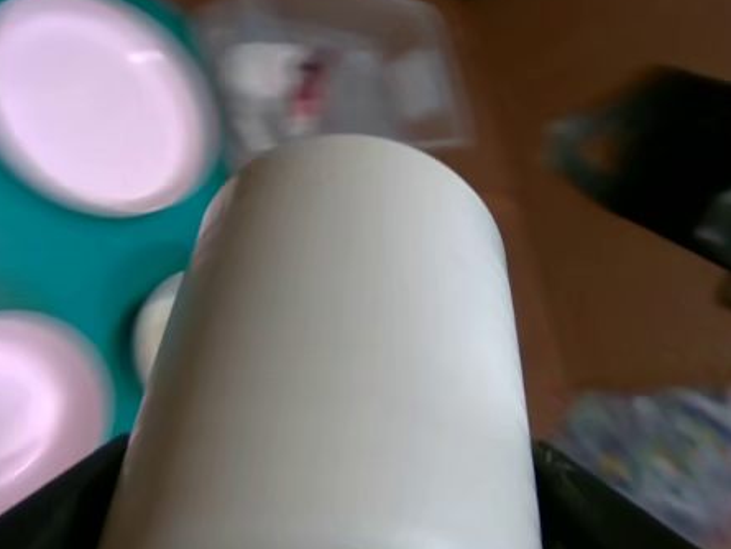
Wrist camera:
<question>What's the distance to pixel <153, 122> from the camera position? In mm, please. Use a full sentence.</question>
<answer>The range from the camera to pixel <153, 122> is 461 mm.</answer>
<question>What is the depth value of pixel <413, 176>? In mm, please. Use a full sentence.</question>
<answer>The camera sees pixel <413, 176> at a depth of 105 mm.</answer>
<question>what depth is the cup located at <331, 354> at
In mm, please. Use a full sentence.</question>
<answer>Seen from the camera, the cup located at <331, 354> lies at a depth of 75 mm.</answer>
